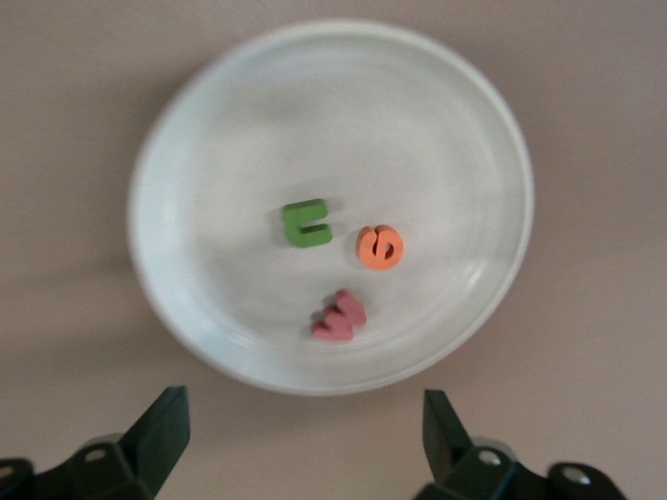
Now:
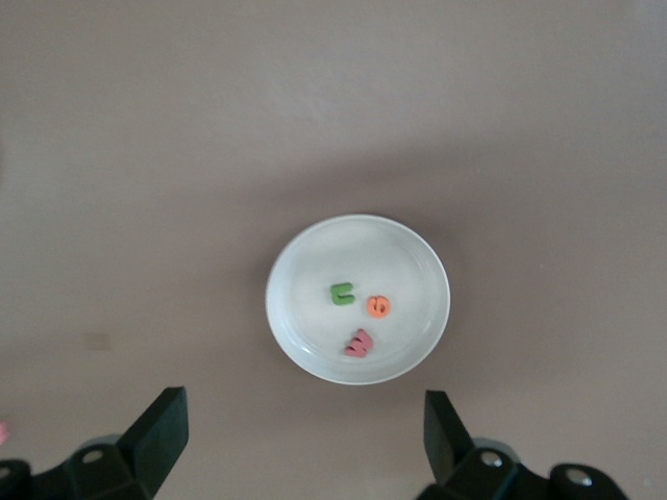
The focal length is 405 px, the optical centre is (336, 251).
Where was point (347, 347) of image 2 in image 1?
[317, 324]
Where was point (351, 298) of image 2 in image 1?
[326, 232]
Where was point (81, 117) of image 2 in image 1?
out of view
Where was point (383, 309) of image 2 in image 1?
[389, 253]
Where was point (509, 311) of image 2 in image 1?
[607, 250]
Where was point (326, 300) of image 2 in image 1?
[274, 237]
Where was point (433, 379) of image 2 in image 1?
[461, 365]
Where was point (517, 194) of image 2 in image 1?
out of view
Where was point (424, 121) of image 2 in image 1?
out of view
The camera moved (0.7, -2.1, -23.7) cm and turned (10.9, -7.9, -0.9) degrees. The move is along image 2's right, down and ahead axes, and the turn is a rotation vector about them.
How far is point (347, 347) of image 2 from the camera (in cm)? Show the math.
Same point in image 1: (317, 324)
Lens distortion: small
Corrected for the turn = (317, 324) rotated by (-10.9, 7.9, 0.9) degrees = (372, 408)
Disparity in y = 408 − 347 = 61 px
Pixels from centre = 408 − 251 = 157 px
Depth = (focal length × move down − pixels from centre × move ahead) / disparity = (405 × (-2.1) − 157 × (-23.7)) / 61 = (-850.5 − (-3720.9)) / 61 = 2870.4 / 61 = 47.1 cm
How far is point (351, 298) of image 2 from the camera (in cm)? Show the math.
Same point in image 1: (326, 232)
Lens distortion: small
Corrected for the turn = (326, 232) rotated by (-10.9, 7.9, 0.9) degrees = (382, 310)
Disparity in x = 382 − 351 = 31 px
Pixels from centre = 382 − 336 = 46 px
Depth = (focal length × move right − pixels from centre × move ahead) / disparity = (405 × 0.7 − 46 × (-23.7)) / 31 = (283.5 − (-1090.2)) / 31 = 1373.7 / 31 = 44.3 cm
